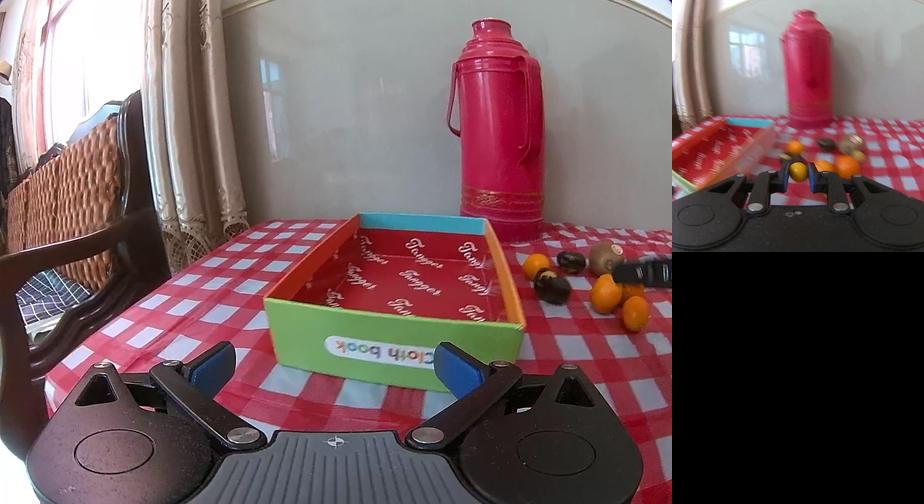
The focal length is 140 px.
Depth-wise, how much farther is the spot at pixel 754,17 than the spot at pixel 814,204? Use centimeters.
28.7 cm

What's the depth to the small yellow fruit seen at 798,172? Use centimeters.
11.7 cm

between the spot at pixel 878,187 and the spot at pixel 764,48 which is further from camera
The spot at pixel 764,48

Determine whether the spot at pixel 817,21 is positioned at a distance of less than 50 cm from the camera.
Yep

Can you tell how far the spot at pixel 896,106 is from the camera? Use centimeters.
44.7 cm

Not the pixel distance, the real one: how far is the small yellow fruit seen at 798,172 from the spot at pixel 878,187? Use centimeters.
6.7 cm

